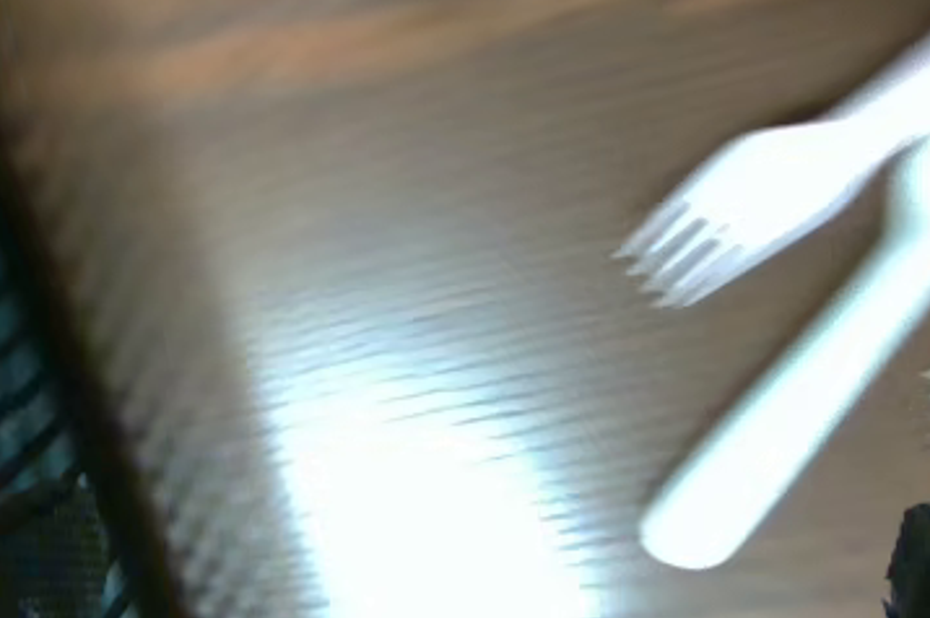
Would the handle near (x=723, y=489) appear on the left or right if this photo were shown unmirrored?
right
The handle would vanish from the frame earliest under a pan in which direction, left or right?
left
